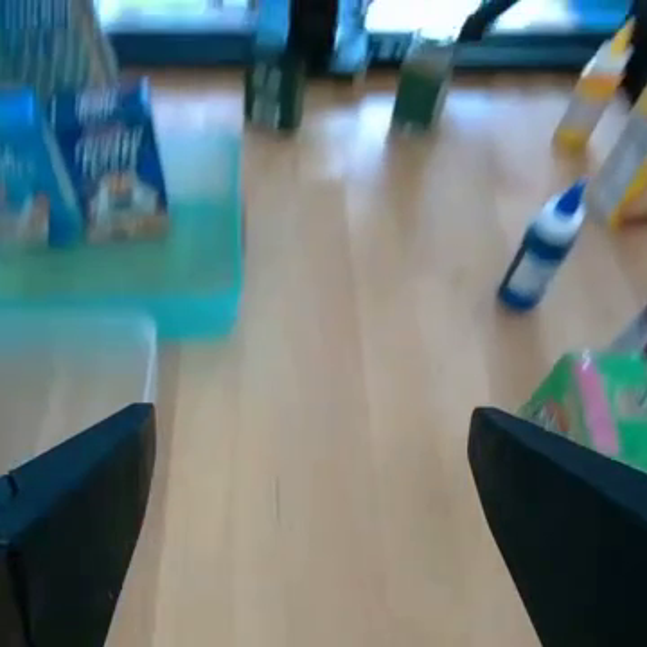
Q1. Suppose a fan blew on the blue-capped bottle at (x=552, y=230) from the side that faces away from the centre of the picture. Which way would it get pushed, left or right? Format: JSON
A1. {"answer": "left"}

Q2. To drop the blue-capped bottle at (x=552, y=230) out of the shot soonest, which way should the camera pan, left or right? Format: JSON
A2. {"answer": "left"}

